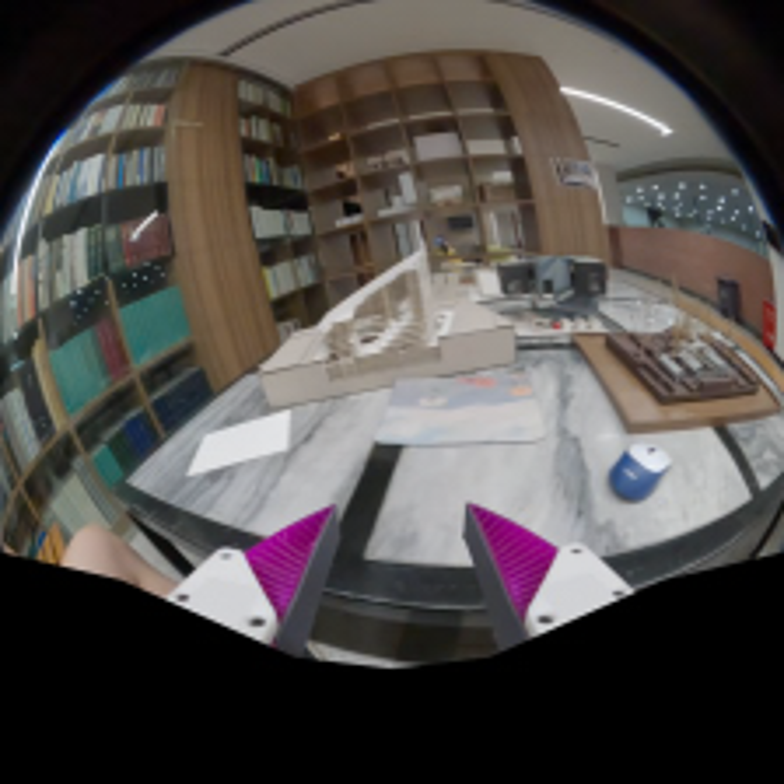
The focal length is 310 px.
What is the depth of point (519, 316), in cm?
92.1
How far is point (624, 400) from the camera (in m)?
0.398
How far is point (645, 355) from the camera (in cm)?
47.4
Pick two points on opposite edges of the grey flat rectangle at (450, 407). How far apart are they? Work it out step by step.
True size ≈ 25.9 cm
Edge pixels: (385, 410), (536, 405)
Size in pixels = √((536 − 385)² + (410 − 405)²) = 151 px
